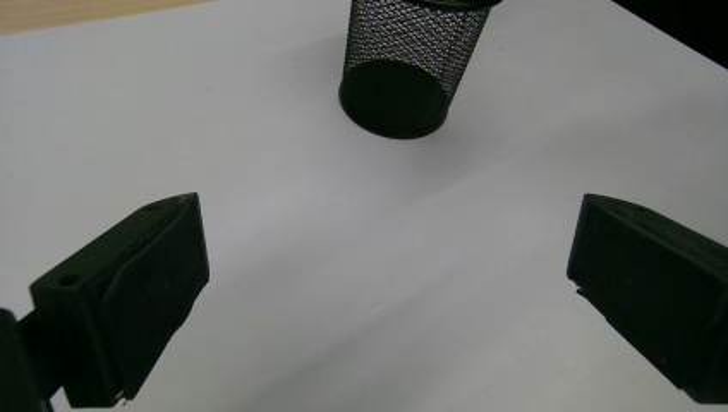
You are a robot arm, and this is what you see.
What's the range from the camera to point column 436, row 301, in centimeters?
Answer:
19.9 centimeters.
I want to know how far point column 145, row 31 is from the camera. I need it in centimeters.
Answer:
28.9 centimeters.
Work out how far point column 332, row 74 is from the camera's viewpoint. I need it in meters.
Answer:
0.293 meters.
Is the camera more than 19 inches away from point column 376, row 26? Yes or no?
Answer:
No.
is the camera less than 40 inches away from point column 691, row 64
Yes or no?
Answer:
Yes.
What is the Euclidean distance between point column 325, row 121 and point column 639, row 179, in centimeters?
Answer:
23.7 centimeters.
